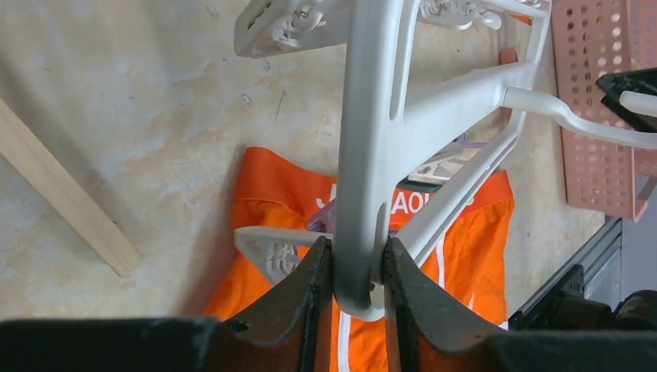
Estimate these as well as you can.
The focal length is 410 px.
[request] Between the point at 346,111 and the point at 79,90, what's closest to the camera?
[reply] the point at 346,111
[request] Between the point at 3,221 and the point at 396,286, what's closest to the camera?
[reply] the point at 396,286
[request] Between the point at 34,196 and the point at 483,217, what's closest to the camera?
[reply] the point at 34,196
